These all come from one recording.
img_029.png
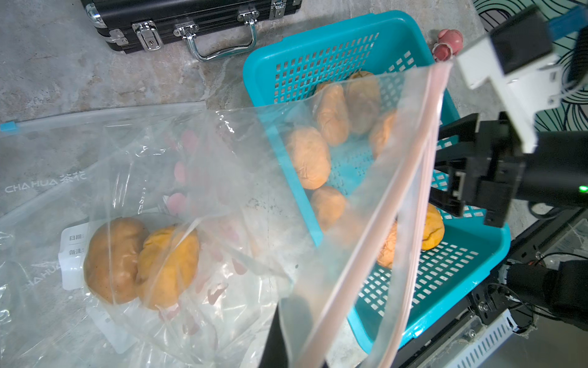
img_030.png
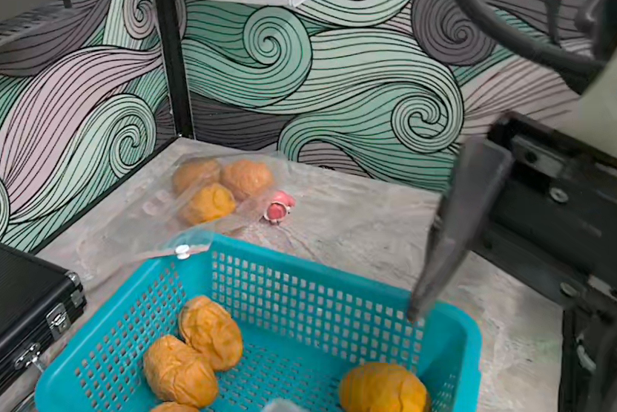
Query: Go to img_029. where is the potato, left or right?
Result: Left.
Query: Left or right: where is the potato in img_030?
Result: Left.
